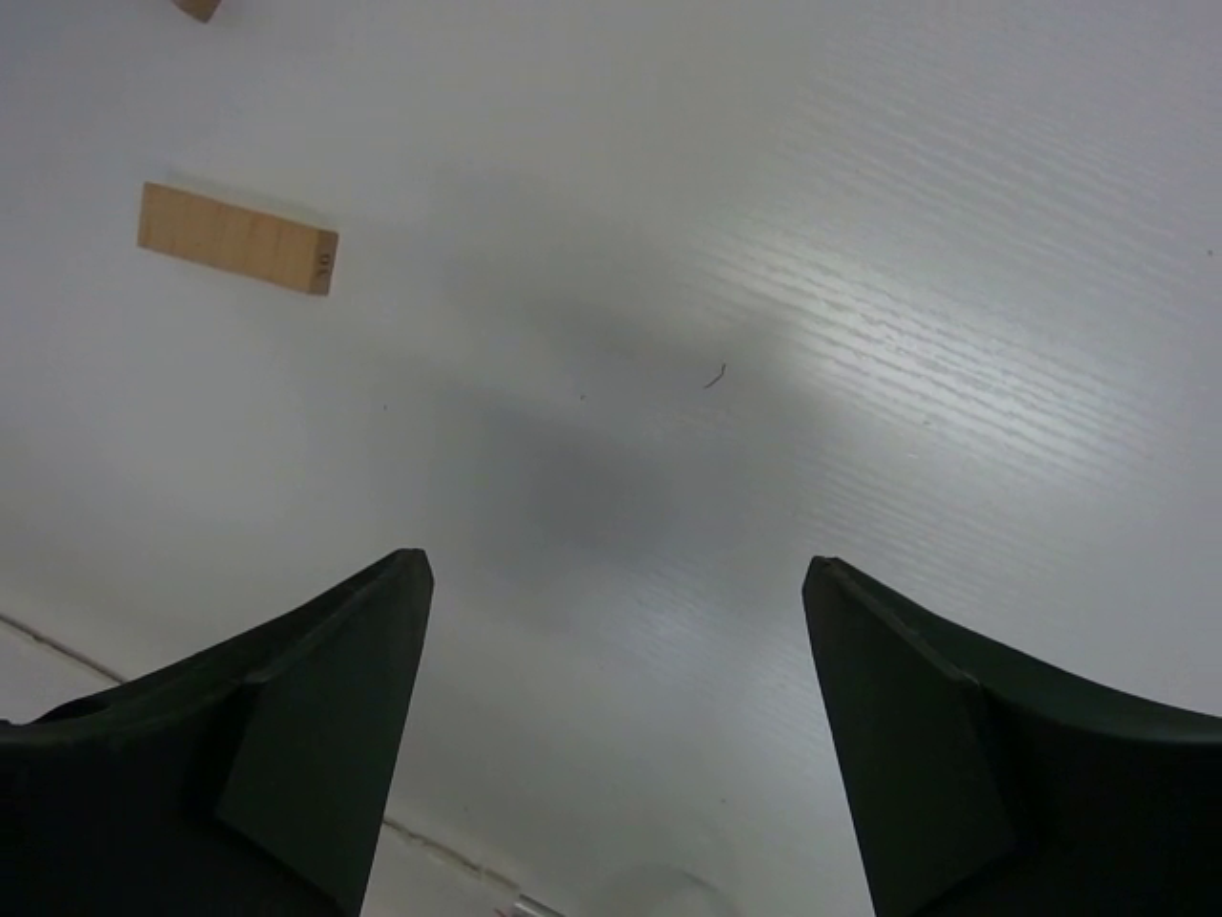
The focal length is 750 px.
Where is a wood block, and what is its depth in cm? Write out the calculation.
Location: (193, 228)
Opposite edges: (142, 213), (333, 266)
Span in the image = √((333 - 142)² + (266 - 213)²) = 198 px
True span ≈ 7.7 cm
Distance = focal length × true span / span in the image = 750 × 7.7 / 198 = 29.2 cm
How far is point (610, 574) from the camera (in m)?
0.29
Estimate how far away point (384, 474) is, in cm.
30.1
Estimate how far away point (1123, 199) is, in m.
0.24
